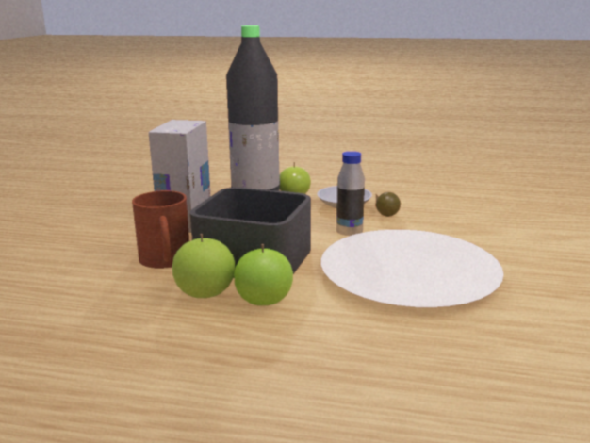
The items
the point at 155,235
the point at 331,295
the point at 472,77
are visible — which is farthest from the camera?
the point at 472,77

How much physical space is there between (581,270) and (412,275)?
24.0cm

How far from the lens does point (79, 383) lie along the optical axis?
0.588 meters

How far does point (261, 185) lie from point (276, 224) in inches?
11.06

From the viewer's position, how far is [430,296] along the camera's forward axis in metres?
0.730

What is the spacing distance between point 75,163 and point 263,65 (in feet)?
1.981

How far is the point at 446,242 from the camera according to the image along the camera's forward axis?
88.1 cm

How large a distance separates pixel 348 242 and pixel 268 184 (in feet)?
0.724

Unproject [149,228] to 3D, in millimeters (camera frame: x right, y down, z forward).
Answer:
(-200, 10, 811)

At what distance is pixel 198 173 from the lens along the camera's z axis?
37.83 inches

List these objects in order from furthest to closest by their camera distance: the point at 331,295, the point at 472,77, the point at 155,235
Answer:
the point at 472,77 > the point at 155,235 > the point at 331,295

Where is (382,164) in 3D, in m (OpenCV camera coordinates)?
(0.197, -0.129, 1.330)

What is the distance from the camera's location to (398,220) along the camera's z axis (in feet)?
3.294

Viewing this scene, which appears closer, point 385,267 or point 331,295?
point 331,295

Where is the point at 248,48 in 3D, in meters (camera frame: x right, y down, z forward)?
(-0.076, -0.283, 0.966)

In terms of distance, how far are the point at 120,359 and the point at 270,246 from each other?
0.239 meters

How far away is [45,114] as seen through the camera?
1.907 m

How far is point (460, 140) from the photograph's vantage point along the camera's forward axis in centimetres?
153.6

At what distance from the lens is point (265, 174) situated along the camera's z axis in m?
1.025

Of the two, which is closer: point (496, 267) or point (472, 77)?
point (496, 267)

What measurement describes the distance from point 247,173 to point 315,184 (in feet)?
0.703

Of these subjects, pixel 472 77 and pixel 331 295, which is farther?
pixel 472 77

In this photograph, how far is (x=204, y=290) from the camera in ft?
2.358
